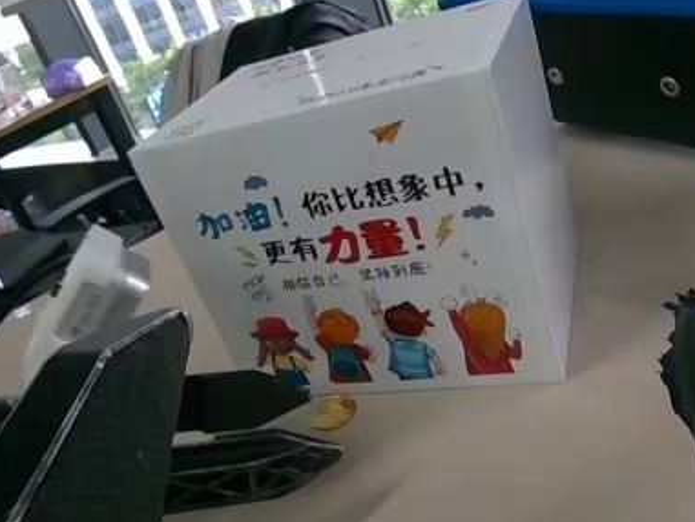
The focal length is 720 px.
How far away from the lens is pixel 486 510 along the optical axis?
26.7 cm

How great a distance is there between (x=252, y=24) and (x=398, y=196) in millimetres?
828

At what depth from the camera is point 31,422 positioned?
69 mm

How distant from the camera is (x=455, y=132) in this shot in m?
0.268

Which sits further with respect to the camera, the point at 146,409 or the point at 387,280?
the point at 387,280

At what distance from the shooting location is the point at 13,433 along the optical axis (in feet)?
0.223

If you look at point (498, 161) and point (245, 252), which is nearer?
point (498, 161)

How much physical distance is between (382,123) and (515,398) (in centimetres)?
13.0

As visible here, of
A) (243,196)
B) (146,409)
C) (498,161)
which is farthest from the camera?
(243,196)

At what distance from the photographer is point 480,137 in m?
0.265

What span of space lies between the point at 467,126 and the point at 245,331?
155mm

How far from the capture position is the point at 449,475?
0.287 meters

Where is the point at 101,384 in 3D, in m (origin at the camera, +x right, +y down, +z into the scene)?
(-0.025, 0.013, 0.075)

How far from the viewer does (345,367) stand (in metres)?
0.343

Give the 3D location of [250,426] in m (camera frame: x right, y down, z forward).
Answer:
(-0.039, 0.067, 0.291)

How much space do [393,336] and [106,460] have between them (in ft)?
0.834

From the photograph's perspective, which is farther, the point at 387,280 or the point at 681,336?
the point at 387,280

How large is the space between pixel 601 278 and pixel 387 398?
12.4 cm

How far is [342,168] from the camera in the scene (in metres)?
0.292

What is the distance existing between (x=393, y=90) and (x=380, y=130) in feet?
0.055

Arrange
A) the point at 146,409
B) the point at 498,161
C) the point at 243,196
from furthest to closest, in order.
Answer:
1. the point at 243,196
2. the point at 498,161
3. the point at 146,409

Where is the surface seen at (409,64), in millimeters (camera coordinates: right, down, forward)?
(25, -78, 291)

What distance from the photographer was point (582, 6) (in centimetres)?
42.3
